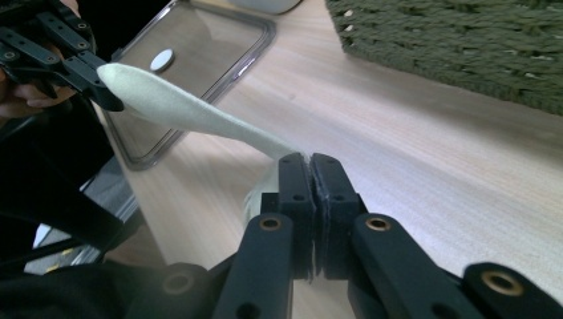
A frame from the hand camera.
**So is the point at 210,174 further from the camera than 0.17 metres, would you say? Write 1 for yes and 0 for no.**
1

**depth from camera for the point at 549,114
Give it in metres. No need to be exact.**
Roughly 0.13 metres from the viewpoint.

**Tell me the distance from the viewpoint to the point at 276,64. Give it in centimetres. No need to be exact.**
It's roughly 26 centimetres from the lens.

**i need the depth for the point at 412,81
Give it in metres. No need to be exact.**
Roughly 0.18 metres.

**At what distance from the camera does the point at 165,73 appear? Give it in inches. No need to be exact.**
It's 14 inches away.

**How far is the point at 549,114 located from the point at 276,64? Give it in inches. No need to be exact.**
Somewhere around 7 inches.

